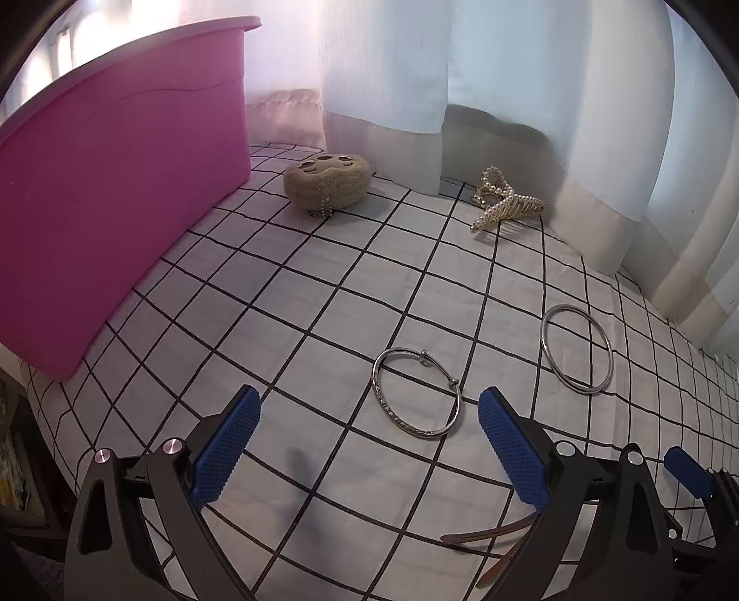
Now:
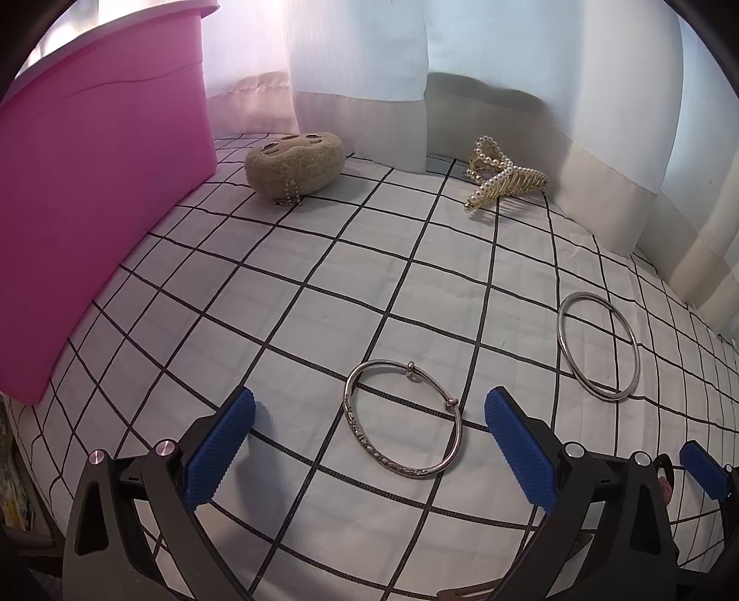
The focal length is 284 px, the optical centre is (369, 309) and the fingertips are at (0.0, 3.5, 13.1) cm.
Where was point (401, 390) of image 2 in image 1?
[415, 371]
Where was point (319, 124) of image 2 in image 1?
[348, 145]
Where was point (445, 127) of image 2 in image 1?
[457, 155]
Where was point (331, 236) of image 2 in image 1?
[360, 248]
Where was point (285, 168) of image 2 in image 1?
[322, 186]
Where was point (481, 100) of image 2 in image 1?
[491, 132]
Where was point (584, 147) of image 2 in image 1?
[577, 180]
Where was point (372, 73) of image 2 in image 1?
[400, 107]
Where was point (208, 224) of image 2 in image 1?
[248, 228]
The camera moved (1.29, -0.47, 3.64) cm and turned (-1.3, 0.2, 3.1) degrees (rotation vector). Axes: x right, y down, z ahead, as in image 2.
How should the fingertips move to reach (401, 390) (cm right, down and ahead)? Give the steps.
Match in image 1: (415, 371)
Lens distortion: small
Without the rotation = (415, 371) rotated by (1.3, -0.2, -3.1) degrees = (417, 362)
Parallax in y = 362 - 390 = -28 px
Pixels from centre = 362 - 309 = 53 px
Depth = (focal length · move down - pixels from centre · move ahead) / parallax = (284 · (-0.47) - 53 · 3.64) / (-28) = (-133.48 - 192.92) / (-28) = -326.4 / (-28) = 11.7 cm
Right of the camera = (x - centre x) · depth / focal length = (401 - 369) · 11.7 / 284 = 1.3 cm
Down from the camera = (y - centre y) · depth / focal length = (390 - 309) · 11.7 / 284 = 3.3 cm
From the fingertips = (right, down, depth) - fingertips = (1.3, 3.3, 11.7) - (0.0, 3.5, 13.1) = (1.3, -0.2, -1.4) cm
If I closed now, would that point be between the fingertips? yes
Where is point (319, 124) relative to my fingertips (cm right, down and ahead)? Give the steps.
Match in image 1: (348, 145)
Lens distortion: too large to triangulate
Depth ≈ 22.6 cm
Right of the camera ≈ -4.8 cm
Down from the camera ≈ -17.6 cm
From the fingertips = (right, down, depth) - fingertips = (-4.8, -17.6, 22.6) - (0.0, 3.5, 13.1) = (-4.8, -21.1, 9.5) cm
If I closed now, would that point be between the fingertips? no
